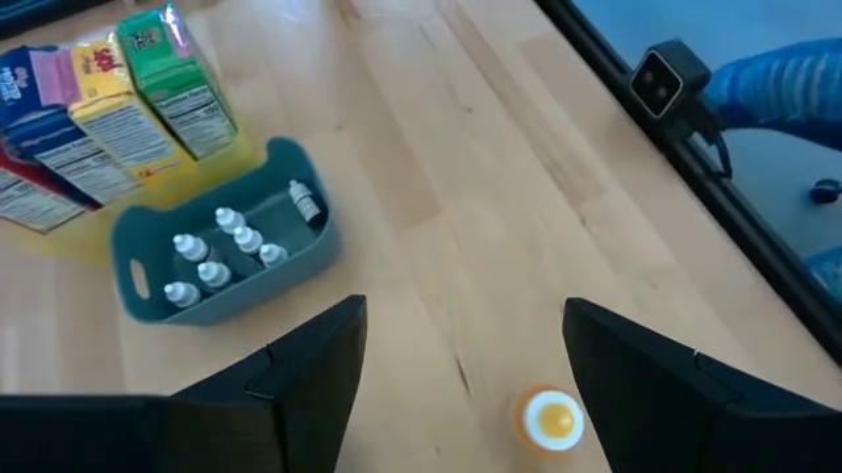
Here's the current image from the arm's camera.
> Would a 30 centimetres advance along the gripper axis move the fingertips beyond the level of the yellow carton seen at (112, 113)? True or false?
true
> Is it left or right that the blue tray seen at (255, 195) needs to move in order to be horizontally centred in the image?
right
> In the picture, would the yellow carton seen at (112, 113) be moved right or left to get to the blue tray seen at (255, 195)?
right
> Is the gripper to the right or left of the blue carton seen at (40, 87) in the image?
right
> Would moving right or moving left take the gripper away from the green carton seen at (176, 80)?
right
